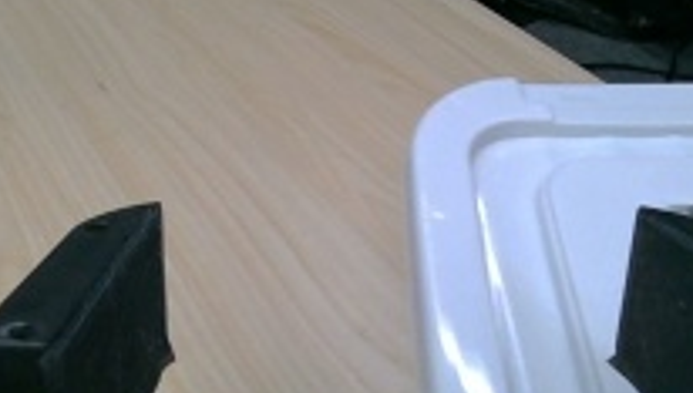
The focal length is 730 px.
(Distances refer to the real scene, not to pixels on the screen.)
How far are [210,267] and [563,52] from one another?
1.452 m

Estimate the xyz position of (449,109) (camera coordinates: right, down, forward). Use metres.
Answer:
(0.031, -0.027, 0.225)

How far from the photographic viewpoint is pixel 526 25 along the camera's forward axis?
171.8 centimetres

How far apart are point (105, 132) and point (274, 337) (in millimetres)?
173

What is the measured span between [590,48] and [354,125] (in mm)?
1376

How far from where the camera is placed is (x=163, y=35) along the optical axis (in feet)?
1.596

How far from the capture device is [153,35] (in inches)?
19.15

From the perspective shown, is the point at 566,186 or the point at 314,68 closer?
the point at 566,186

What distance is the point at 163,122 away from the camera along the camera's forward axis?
42.4 cm

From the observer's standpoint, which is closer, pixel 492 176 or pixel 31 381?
pixel 31 381

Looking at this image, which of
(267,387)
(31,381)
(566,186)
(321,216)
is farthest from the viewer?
(321,216)

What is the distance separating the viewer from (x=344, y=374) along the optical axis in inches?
12.29

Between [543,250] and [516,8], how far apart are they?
1.634 meters

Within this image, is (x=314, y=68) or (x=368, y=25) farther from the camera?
(x=368, y=25)

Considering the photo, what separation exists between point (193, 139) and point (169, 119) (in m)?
0.024

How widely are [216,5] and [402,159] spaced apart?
0.654 feet

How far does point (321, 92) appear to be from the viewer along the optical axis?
1.467 feet

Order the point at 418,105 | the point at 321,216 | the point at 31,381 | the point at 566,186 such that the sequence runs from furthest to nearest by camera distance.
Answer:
1. the point at 418,105
2. the point at 321,216
3. the point at 566,186
4. the point at 31,381

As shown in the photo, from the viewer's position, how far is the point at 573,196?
206mm

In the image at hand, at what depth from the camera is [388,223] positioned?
0.374m

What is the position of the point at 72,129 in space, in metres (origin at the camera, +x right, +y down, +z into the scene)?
(-0.159, -0.039, 0.418)

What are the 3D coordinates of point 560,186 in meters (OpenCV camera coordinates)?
(0.060, -0.003, 0.209)

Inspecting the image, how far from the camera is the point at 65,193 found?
38.2cm
